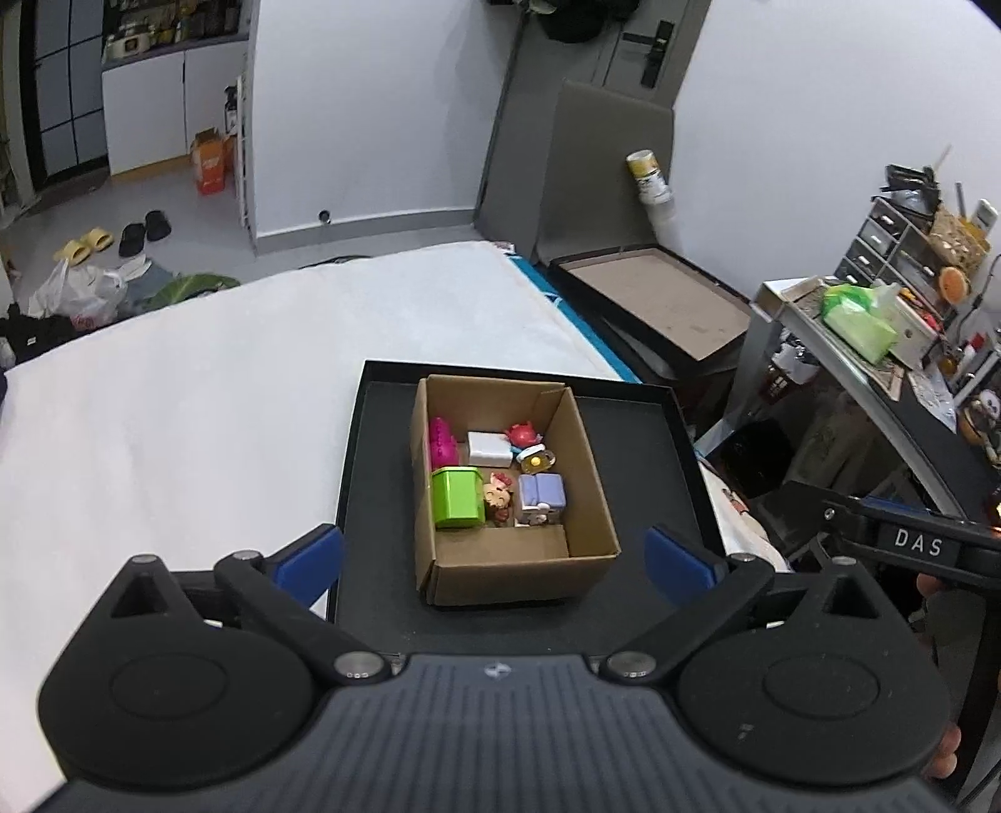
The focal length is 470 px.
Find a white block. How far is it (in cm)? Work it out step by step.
Location: (488, 447)
Opposite edges: (468, 448), (511, 451)
Apparent size = sqrt((511 - 468)**2 + (451 - 448)**2) = 43 px
Physical size ~ 4.5 cm
Depth = focal length * physical size / apparent size = 470 * 4.5 / 43 = 49.2 cm
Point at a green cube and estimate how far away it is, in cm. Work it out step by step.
Location: (457, 486)
Opposite edges: (456, 467), (459, 528)
Apparent size = sqrt((459 - 456)**2 + (528 - 467)**2) = 61 px
Physical size ~ 5.7 cm
Depth = focal length * physical size / apparent size = 470 * 5.7 / 61 = 43.9 cm
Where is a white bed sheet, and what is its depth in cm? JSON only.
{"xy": [186, 433], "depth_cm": 45.6}
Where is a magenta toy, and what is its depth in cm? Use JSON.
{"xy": [443, 447], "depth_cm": 45.6}
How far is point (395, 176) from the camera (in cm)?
154.8
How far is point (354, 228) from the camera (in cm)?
161.6
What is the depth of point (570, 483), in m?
0.450
